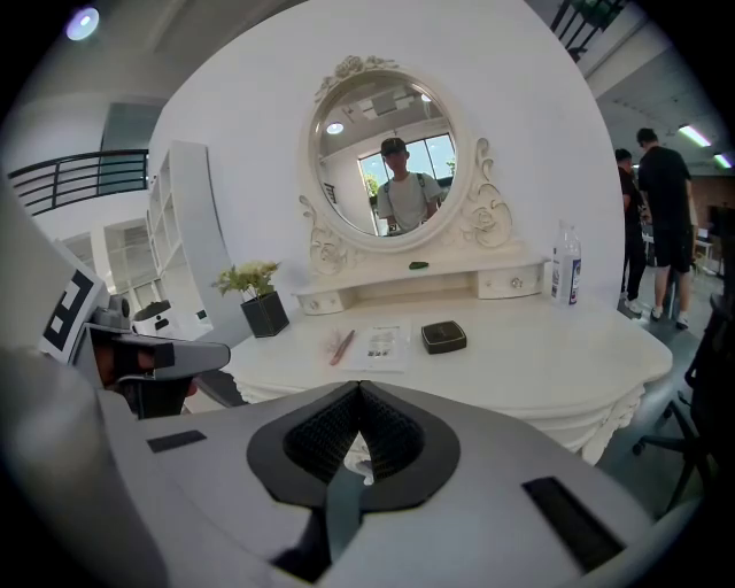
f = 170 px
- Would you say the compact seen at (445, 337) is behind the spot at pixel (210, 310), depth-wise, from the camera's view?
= no
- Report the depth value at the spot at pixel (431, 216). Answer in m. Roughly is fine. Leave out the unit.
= 0.46
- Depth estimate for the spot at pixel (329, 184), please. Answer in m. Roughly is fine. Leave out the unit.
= 0.55
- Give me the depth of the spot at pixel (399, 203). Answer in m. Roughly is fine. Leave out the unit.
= 0.50
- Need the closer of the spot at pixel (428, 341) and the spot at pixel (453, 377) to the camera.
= spot at pixel (453, 377)
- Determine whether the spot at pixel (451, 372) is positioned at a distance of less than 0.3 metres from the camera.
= yes
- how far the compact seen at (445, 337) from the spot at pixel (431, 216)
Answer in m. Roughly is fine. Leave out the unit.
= 0.37
